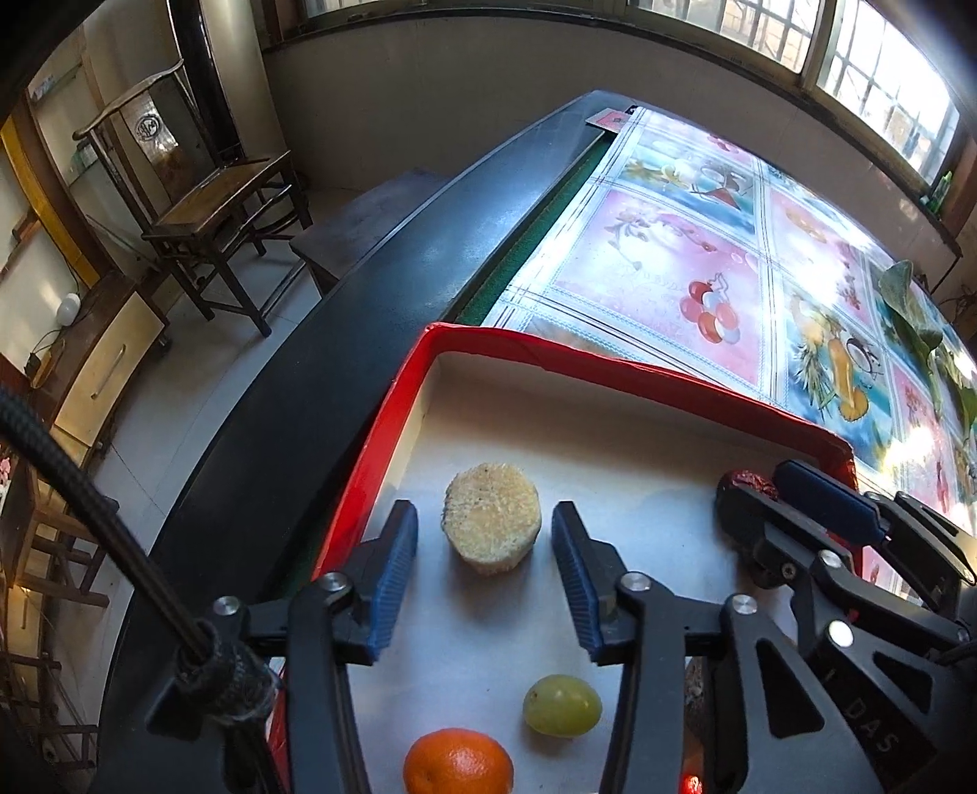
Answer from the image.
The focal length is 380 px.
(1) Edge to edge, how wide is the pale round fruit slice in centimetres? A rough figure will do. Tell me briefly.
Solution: Probably around 3cm.
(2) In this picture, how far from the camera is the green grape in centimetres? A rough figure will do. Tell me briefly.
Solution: Its depth is about 8cm.
